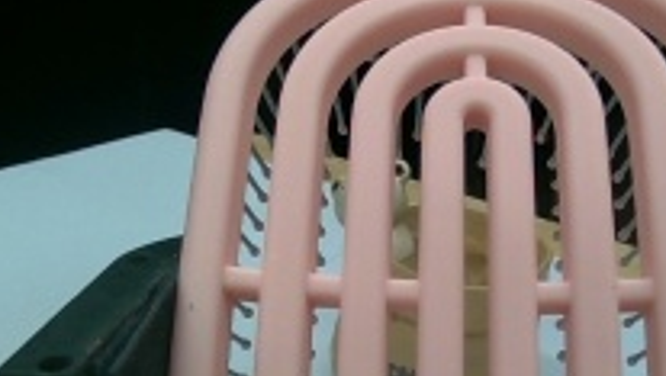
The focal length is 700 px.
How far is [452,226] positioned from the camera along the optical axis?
0.077 meters

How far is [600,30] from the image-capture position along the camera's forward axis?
0.271ft

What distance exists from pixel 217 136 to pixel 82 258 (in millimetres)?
354

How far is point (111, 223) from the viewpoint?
45.7 centimetres

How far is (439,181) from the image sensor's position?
0.261ft

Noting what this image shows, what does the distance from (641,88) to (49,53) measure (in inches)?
46.34

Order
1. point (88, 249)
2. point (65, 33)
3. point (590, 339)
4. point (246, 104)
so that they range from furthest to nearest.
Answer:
point (65, 33) > point (88, 249) > point (246, 104) > point (590, 339)

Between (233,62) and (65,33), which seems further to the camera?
(65,33)

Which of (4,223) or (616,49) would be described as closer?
(616,49)

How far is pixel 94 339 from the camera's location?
0.219 feet

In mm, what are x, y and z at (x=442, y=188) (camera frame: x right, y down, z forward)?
(13, 0, 79)

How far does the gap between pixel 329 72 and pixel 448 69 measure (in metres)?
0.015

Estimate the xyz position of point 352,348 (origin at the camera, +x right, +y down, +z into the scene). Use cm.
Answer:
(0.2, 1.7, 7.3)

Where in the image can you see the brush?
(410,358)

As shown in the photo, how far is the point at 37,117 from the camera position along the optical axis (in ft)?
3.750

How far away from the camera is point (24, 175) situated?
20.93 inches

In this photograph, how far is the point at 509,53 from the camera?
8.4 centimetres
